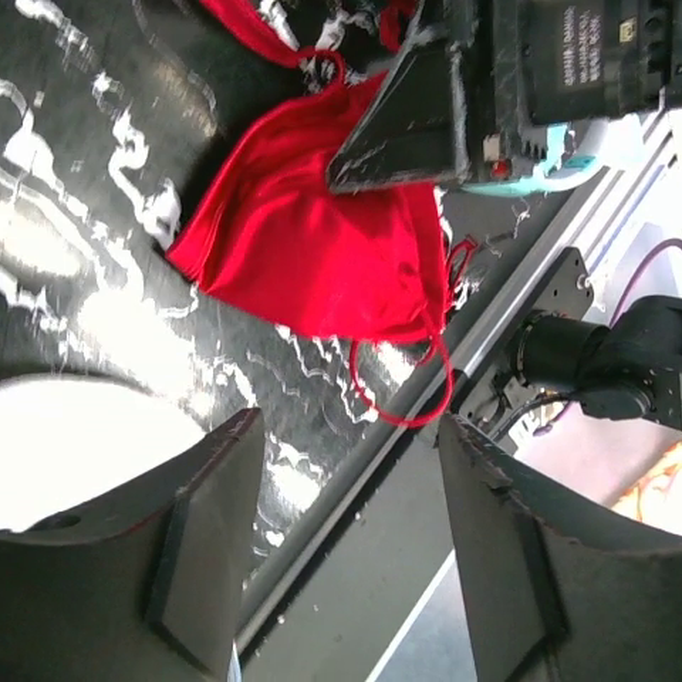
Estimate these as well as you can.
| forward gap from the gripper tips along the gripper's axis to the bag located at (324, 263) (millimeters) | 132 |
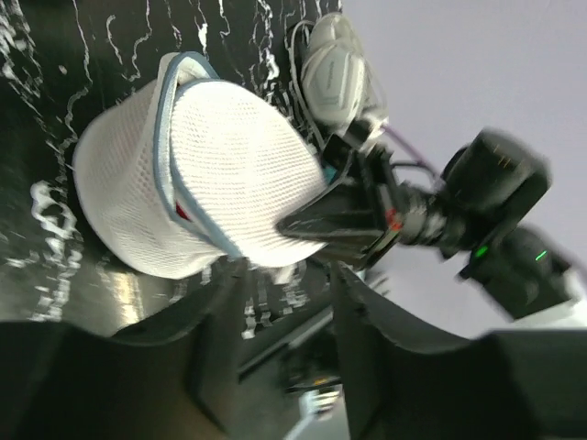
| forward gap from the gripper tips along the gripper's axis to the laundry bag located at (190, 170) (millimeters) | 89 |
